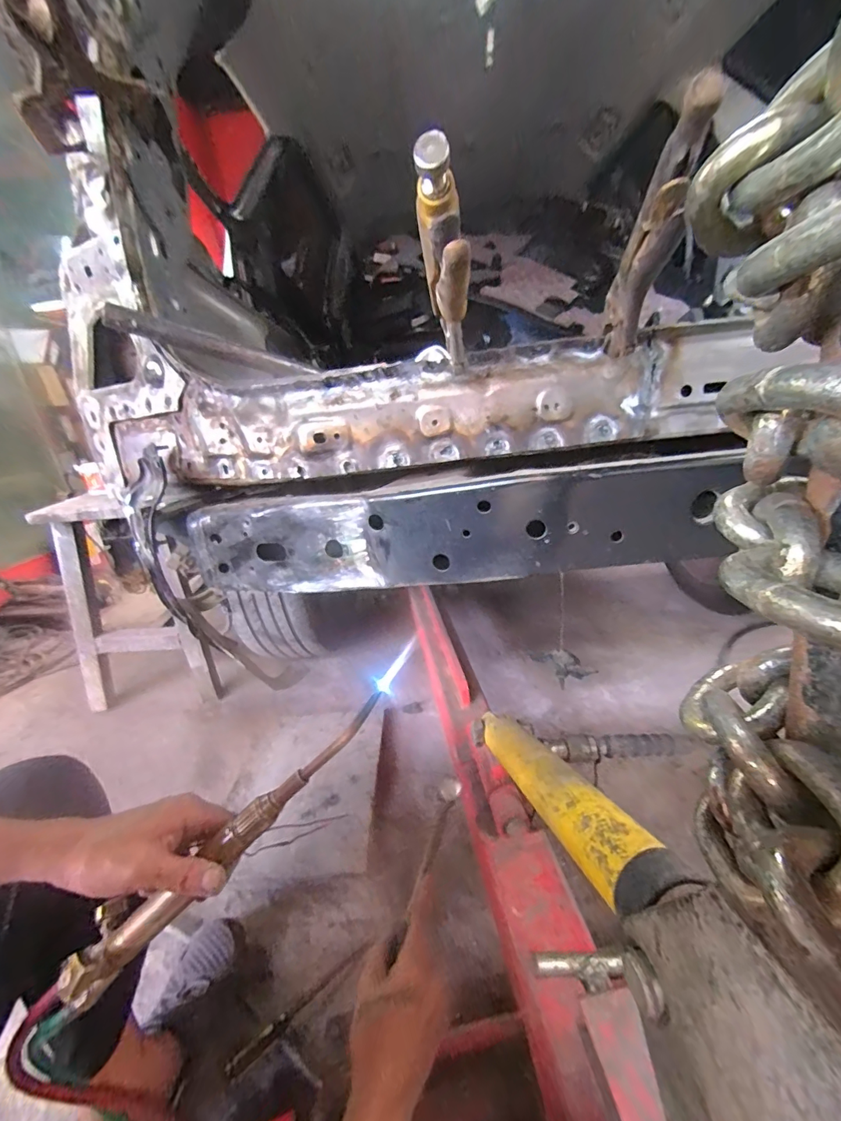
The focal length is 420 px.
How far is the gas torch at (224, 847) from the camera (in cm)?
35.5
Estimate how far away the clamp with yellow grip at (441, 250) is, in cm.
28.1
